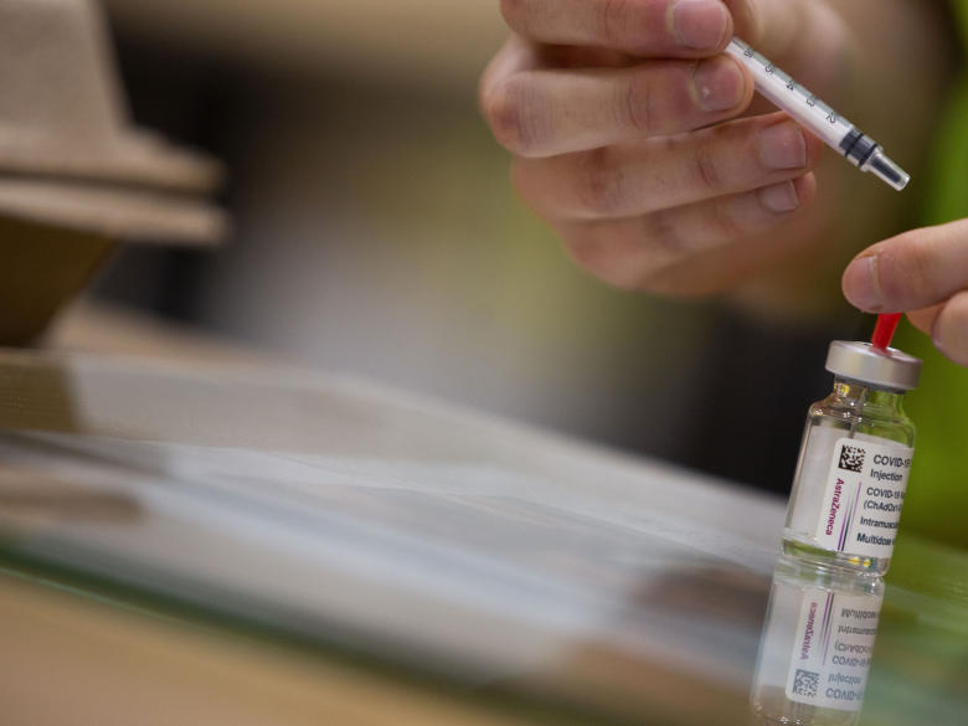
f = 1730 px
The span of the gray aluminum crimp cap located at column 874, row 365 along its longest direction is 2 centimetres.
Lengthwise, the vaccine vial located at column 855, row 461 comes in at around 5 centimetres.
